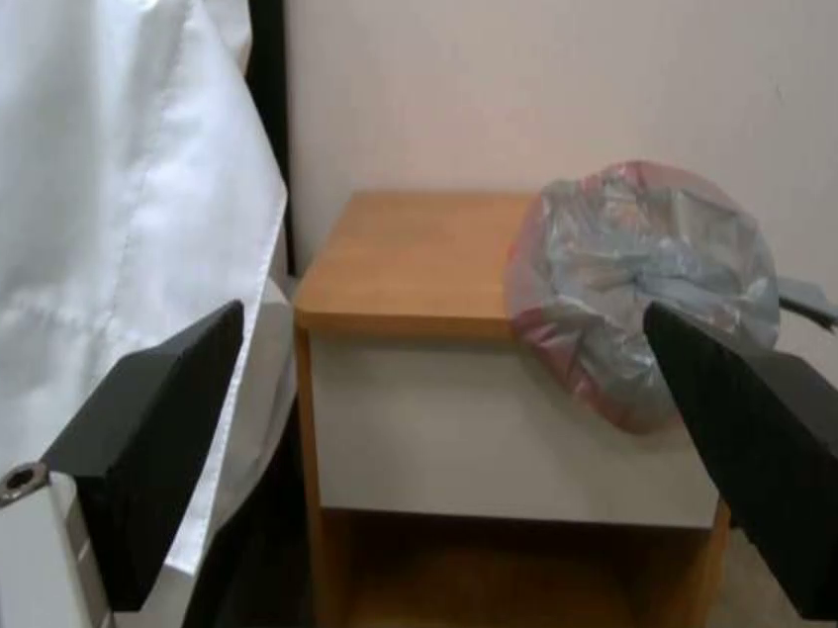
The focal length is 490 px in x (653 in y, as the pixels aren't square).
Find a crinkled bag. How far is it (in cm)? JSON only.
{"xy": [621, 238], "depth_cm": 42.6}
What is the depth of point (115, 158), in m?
0.134
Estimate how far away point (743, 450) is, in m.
0.090
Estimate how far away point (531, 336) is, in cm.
36.3
